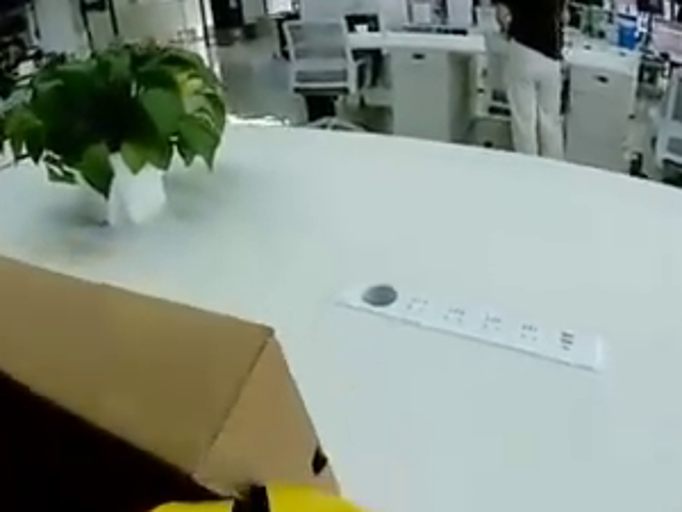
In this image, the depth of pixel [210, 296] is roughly 53.9 cm.
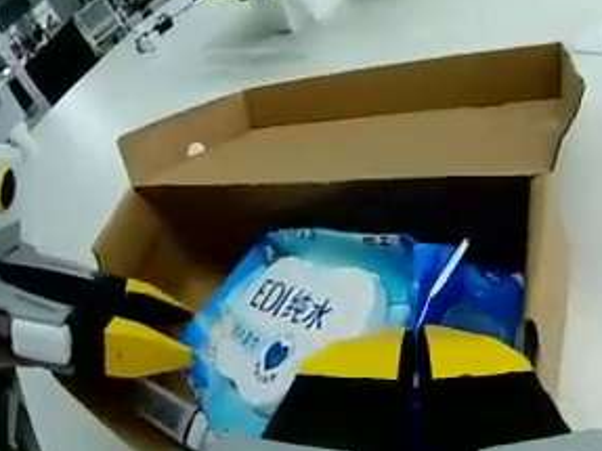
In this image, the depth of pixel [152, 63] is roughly 94.7 cm.
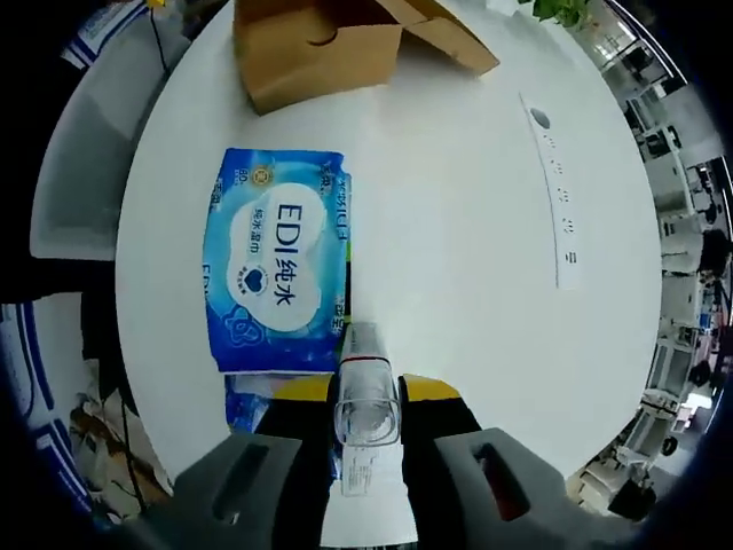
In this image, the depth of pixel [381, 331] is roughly 21.2 cm.
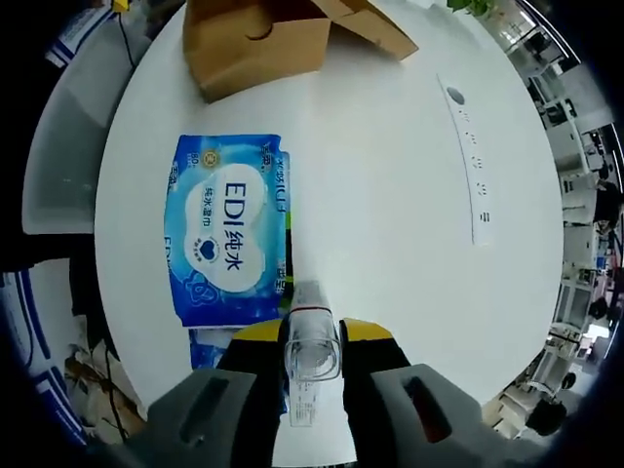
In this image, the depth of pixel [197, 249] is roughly 15.9 cm.
